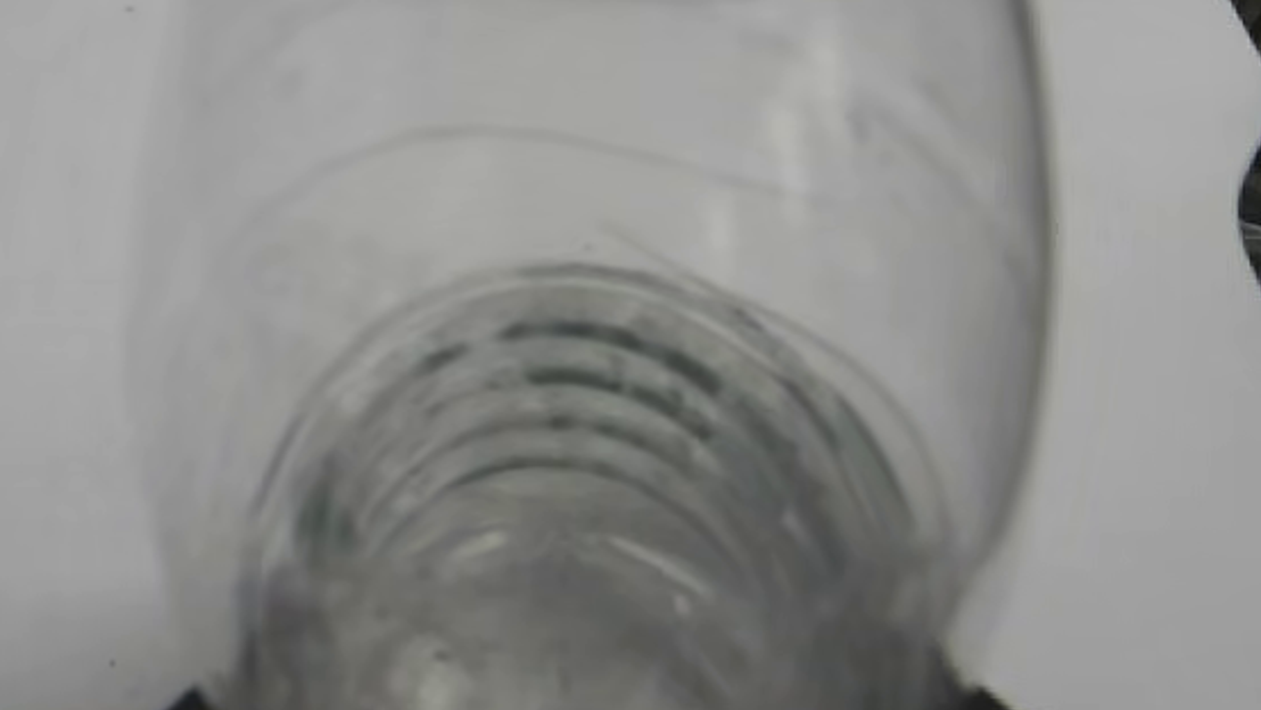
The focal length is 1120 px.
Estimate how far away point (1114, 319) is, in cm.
20.1
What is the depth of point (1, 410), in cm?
19.4
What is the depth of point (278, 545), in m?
0.175
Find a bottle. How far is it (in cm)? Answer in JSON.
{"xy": [590, 308], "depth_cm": 20.3}
